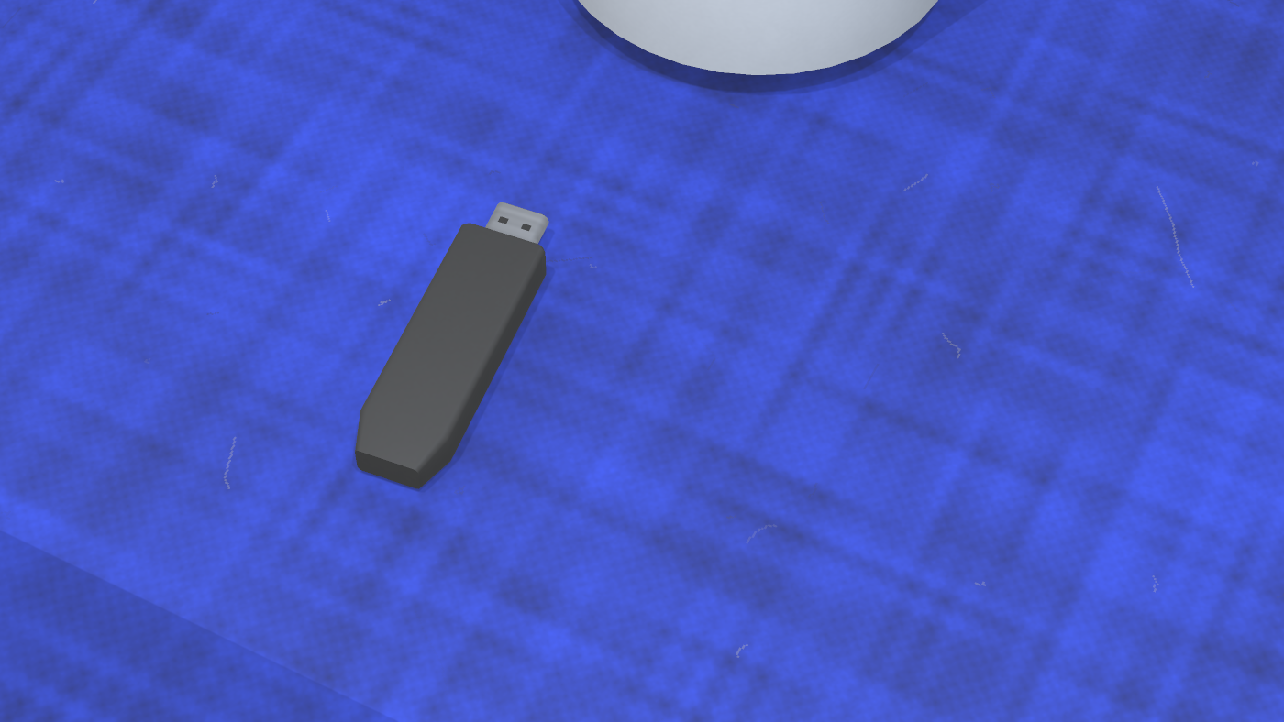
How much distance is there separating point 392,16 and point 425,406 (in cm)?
8.1

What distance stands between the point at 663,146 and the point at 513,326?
0.142 feet

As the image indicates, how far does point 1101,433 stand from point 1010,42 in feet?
0.246

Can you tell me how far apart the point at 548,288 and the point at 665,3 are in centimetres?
4.7

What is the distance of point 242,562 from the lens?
0.300 meters

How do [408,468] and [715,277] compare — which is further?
[715,277]

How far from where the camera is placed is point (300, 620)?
295 millimetres

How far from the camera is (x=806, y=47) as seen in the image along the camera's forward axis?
1.114ft

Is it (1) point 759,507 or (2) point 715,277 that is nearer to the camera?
(1) point 759,507

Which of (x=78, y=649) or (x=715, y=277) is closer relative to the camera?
(x=78, y=649)

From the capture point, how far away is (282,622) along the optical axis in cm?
29.5

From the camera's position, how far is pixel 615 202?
33.7 centimetres

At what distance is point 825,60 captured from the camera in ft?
1.126

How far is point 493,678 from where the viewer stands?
29.1 centimetres

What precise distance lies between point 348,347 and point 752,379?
0.058 meters

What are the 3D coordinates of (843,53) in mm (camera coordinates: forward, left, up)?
(343, -31, 47)

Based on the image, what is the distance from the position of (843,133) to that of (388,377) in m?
0.084

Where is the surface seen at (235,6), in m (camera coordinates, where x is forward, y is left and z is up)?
(0.359, 0.066, 0.057)

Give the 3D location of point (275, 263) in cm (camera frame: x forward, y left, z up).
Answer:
(32.9, 5.4, 1.4)

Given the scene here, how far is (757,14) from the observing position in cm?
33.3

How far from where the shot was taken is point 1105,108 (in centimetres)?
34.8
